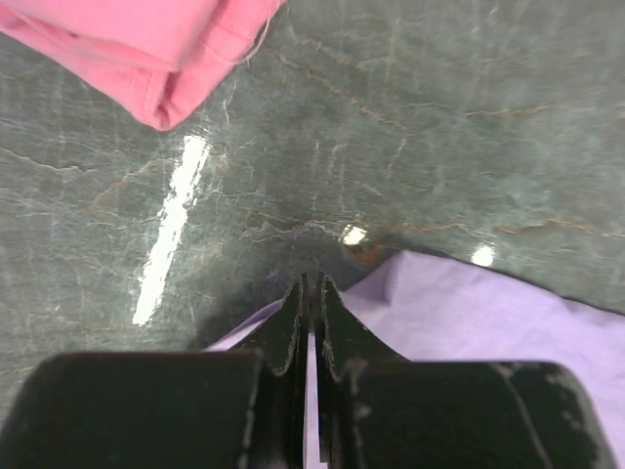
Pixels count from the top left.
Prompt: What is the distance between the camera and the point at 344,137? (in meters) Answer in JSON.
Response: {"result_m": 0.171}

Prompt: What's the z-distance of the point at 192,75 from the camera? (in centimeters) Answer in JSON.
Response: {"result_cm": 14.5}

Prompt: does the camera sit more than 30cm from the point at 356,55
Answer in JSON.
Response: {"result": false}

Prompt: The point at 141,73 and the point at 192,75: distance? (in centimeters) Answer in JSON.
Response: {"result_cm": 1.8}

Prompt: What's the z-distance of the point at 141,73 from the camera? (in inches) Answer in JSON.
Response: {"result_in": 5.4}

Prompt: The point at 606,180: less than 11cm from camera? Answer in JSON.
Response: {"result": false}

